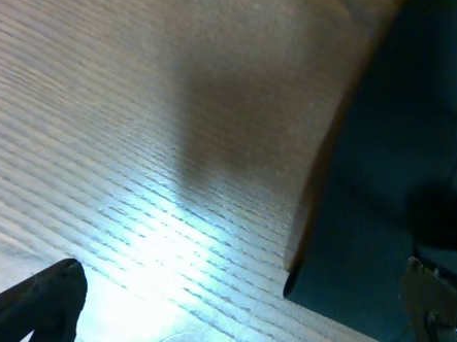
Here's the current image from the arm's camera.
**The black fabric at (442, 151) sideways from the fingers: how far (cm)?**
right 9.9

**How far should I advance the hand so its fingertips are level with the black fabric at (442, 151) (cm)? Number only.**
8.0

